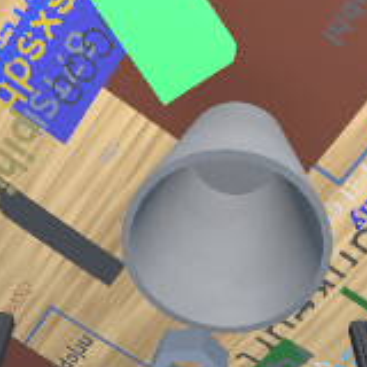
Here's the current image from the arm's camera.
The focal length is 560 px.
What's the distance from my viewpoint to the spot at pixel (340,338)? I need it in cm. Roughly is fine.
~30 centimeters
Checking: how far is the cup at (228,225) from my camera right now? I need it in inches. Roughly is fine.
~10 inches
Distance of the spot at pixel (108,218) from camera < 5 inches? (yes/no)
no
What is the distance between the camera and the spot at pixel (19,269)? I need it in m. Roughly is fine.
~0.31 meters
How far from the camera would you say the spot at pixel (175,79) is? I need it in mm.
~214 millimeters
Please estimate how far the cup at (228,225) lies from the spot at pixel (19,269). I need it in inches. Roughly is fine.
~5 inches
